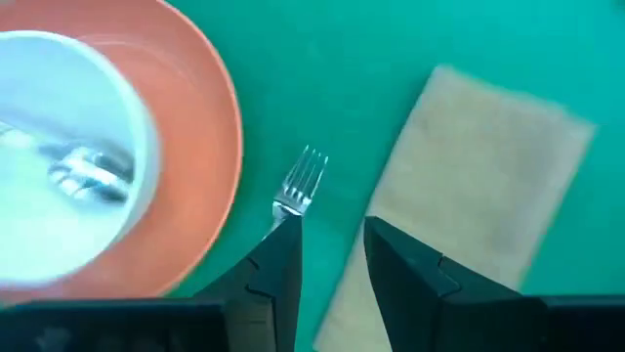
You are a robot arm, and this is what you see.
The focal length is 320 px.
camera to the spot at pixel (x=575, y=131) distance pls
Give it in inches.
9.1 inches
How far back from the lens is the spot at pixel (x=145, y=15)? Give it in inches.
9.3 inches
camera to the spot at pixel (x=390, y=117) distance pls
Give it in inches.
9.6 inches
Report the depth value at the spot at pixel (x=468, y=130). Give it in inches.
9.1 inches
